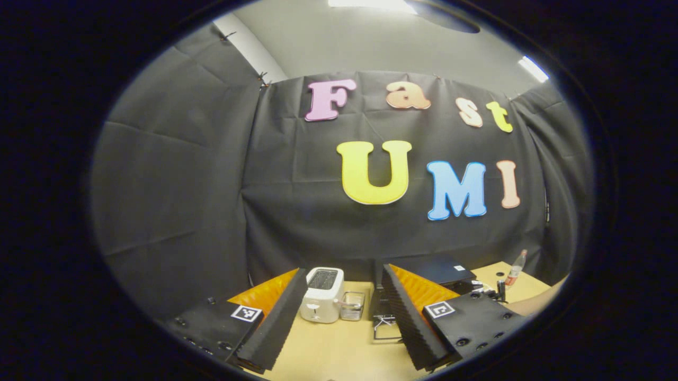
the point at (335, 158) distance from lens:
781 millimeters
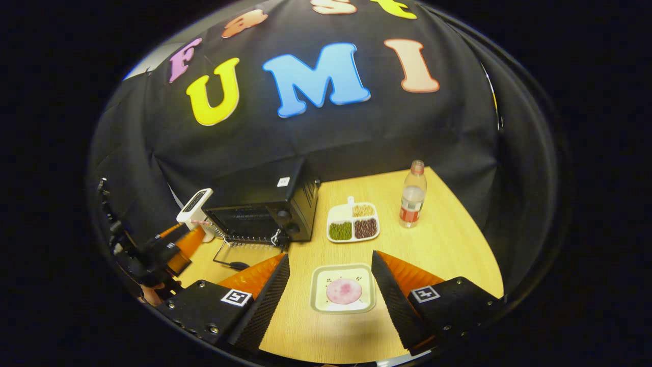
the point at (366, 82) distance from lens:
446 millimeters
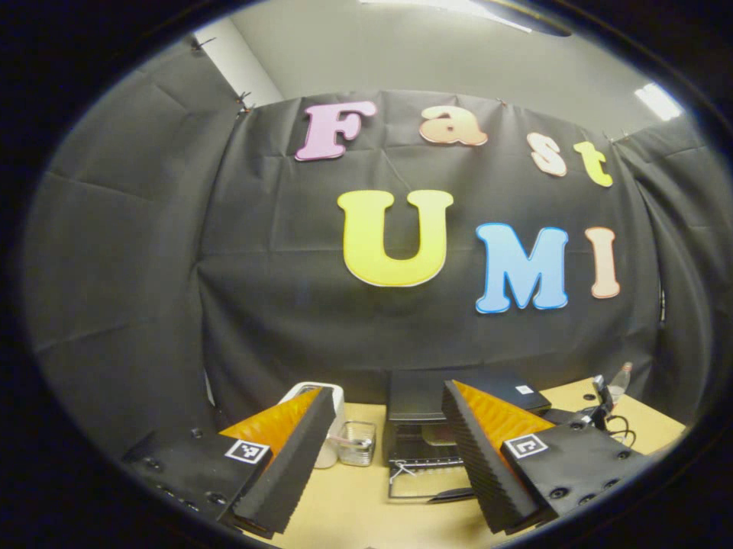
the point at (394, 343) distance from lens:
697 millimeters
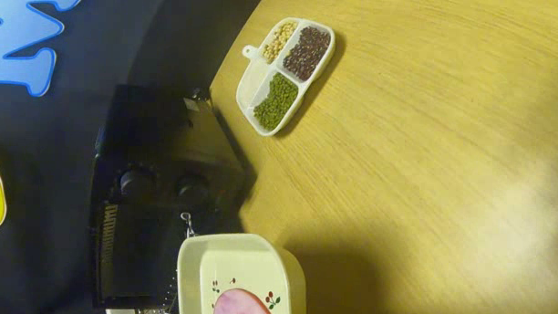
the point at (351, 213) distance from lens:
224 millimeters
